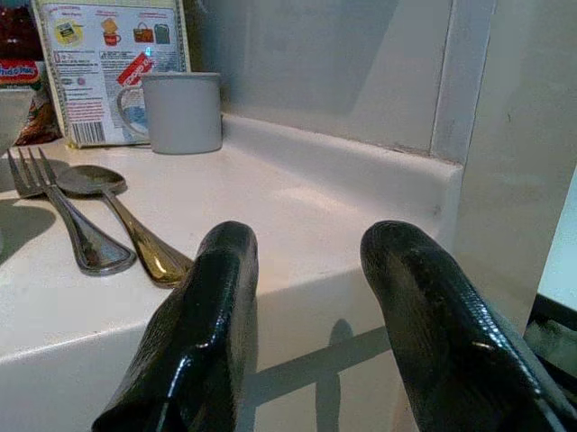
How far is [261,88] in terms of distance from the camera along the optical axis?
0.345 meters

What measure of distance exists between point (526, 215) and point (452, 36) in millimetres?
108

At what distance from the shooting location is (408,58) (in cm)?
18.4

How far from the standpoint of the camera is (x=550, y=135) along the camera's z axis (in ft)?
0.612

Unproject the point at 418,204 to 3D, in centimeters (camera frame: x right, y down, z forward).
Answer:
(6.5, -0.3, 18.1)

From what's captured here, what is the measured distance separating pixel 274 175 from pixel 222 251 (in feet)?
0.691

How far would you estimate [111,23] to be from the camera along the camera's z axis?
1.273 feet

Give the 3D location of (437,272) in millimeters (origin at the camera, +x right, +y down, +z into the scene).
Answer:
(29, 12, 71)

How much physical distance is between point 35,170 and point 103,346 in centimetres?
22.7

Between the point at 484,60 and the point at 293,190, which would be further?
the point at 293,190

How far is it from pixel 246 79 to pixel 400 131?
0.223 metres

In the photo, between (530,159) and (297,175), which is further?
(297,175)

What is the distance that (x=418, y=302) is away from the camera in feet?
0.232

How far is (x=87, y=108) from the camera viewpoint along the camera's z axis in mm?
409

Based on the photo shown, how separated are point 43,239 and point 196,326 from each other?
0.498ft

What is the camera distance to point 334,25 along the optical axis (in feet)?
0.766

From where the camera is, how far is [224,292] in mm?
69

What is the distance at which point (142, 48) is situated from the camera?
407 millimetres

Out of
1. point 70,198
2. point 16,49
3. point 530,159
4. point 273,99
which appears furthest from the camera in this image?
point 16,49

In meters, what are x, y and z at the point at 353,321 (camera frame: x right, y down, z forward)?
(0.029, 0.049, 0.162)

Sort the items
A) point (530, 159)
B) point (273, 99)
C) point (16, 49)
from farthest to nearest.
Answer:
point (16, 49)
point (273, 99)
point (530, 159)

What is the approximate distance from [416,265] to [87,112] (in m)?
0.436

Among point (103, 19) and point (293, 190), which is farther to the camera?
point (103, 19)
